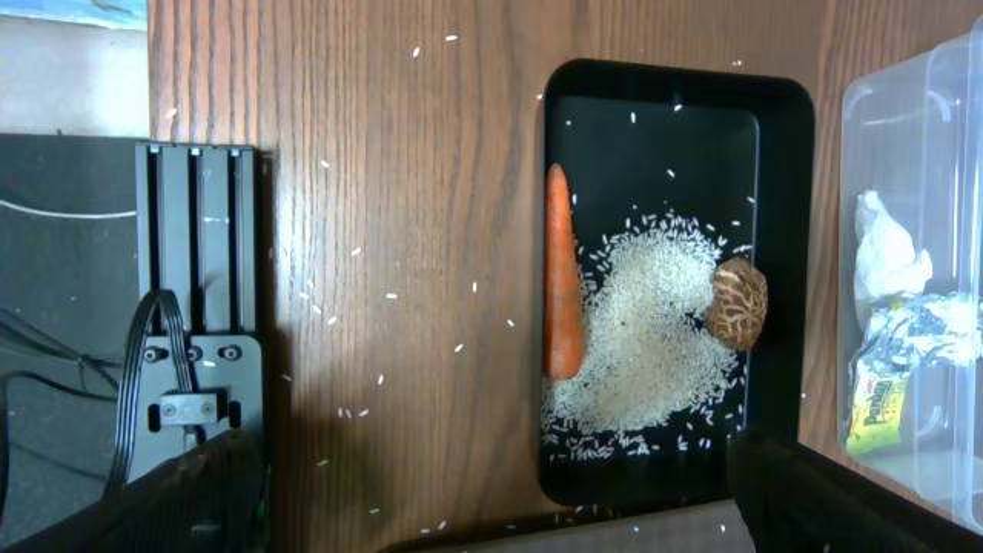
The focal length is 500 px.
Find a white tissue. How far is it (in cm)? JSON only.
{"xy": [893, 271], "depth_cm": 36.3}
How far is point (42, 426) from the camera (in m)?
0.248
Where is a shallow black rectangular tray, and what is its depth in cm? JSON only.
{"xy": [731, 140], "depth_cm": 35.1}
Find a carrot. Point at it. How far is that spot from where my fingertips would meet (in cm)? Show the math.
Where the fingertips would meet: at (490, 454), depth ≈ 9.5 cm
Carrot: at (564, 320), depth ≈ 30.9 cm
Ahead = object depth − fingertip depth = 30.9 − 9.5 = 21.4 cm
Right of the fingertips ≈ 4.3 cm
Down from the fingertips ≈ -0.7 cm
Distance = √(ahead² + right² + down²) = √(21.4² + 4.3² + (-0.7)²) = 21.8 cm
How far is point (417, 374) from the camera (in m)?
0.321
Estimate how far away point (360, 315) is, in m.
0.310
